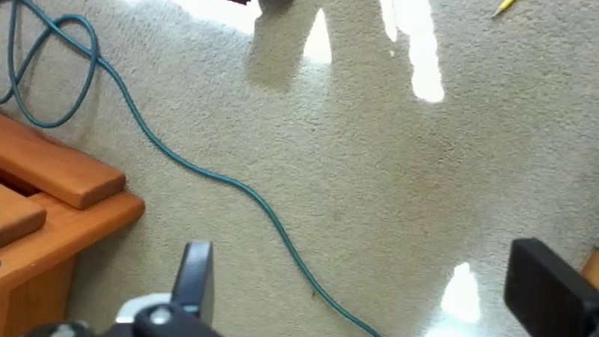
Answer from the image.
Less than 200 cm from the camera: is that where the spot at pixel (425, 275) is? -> yes
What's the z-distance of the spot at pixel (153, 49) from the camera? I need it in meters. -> 0.886 m
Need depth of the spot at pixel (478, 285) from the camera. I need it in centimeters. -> 84.3 cm
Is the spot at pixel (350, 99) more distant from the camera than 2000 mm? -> no
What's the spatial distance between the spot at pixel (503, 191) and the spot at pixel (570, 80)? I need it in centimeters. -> 16.9 cm
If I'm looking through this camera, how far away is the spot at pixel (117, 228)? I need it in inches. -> 35.6 in
